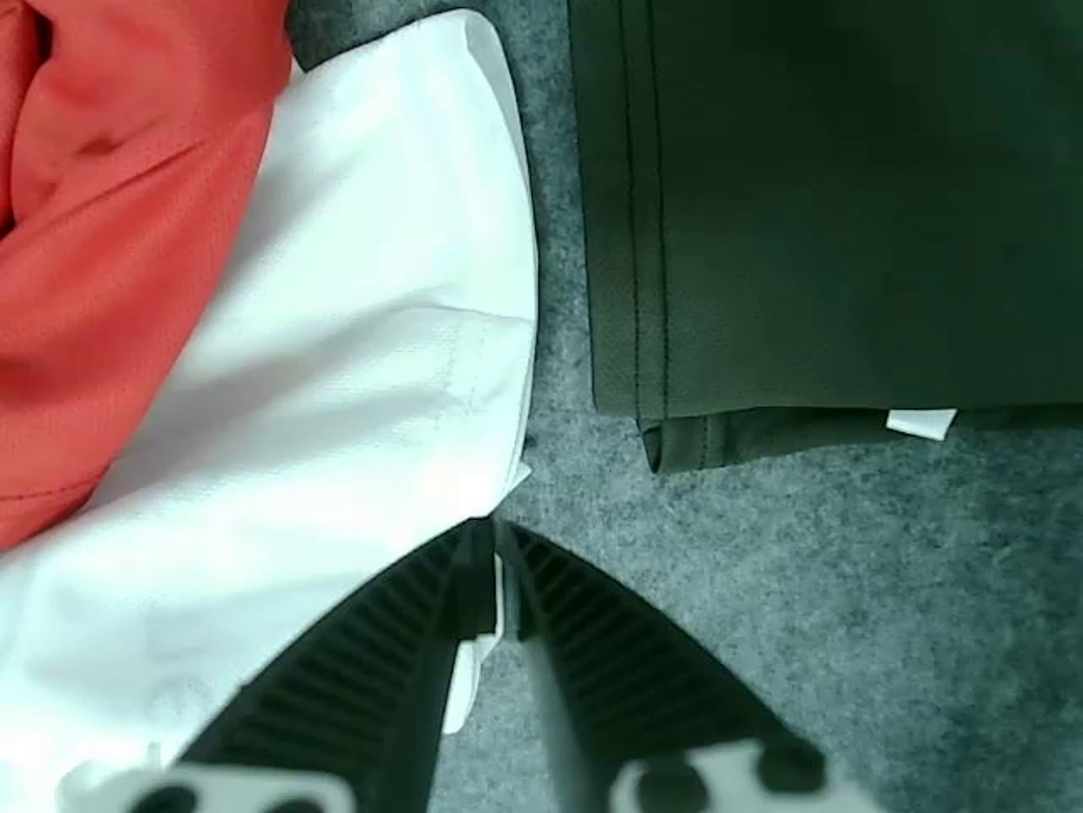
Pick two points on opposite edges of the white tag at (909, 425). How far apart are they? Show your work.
Real size ≈ 1.6 cm
Edges: (887, 425), (950, 425)
Size in the image = 950 − 887 = 63 px
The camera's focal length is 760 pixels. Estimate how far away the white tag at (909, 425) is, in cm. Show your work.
Distance = focal length × real size ÷ size in the image = 760 × 1.6 ÷ 63 = 19.3 cm
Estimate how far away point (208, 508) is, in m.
0.165
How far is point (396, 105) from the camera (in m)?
0.178
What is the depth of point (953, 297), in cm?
19.0
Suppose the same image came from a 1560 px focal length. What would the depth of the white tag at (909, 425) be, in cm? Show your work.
Distance = focal length × real size ÷ size in the image = 1560 × 1.6 ÷ 63 = 39.6 cm
